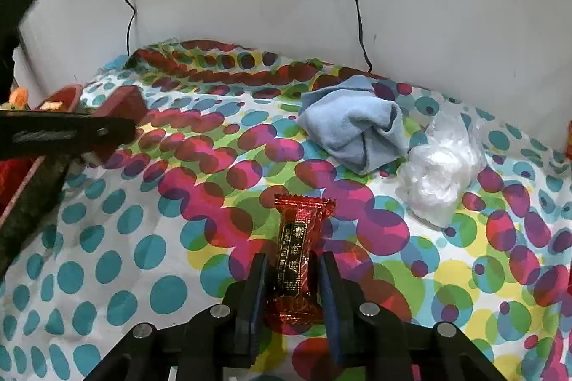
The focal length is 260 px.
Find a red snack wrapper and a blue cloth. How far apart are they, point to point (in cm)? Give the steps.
Red snack wrapper: at (293, 303), depth ≈ 10.8 cm
Blue cloth: at (359, 126), depth ≈ 14.1 cm
Difference in the image plane ≈ 9.5 cm
Depth difference = 14.1 - 10.8 = 3.3 cm
Straight-line distance = sqrt(difference in the image plane^2 + depth difference^2) = sqrt(9.5^2 + 3.3^2) = 10.1 cm
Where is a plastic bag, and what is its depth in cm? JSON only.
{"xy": [441, 166], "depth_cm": 12.2}
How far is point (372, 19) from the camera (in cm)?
19.6
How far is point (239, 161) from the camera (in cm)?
18.4
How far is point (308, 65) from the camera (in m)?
0.243
